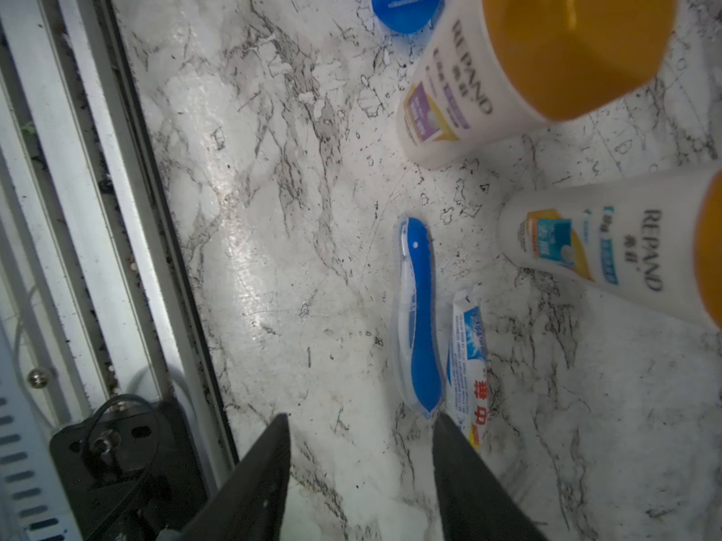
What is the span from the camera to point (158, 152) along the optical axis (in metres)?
0.161

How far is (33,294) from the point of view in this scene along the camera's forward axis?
0.548ft

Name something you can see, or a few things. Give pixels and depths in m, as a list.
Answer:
- metal rail [96, 235]: 0.164 m

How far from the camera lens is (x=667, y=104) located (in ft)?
0.564

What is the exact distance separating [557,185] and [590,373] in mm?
115

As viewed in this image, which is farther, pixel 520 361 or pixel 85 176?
pixel 520 361

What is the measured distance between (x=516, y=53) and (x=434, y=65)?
3.7cm

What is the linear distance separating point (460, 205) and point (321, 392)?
0.434ft

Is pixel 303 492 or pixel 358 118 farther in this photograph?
pixel 303 492

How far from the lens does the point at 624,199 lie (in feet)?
0.308

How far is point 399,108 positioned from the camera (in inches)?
5.82

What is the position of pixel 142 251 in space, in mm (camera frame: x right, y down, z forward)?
(-119, -10, 167)

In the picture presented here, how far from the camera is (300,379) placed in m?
0.183

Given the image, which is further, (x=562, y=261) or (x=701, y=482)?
(x=701, y=482)

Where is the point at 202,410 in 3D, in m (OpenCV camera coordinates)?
(-0.094, 0.077, 0.183)

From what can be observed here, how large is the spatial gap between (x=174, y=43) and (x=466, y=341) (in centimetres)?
21.2

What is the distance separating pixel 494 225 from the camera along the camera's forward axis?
177mm

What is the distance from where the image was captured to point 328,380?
18.5 centimetres
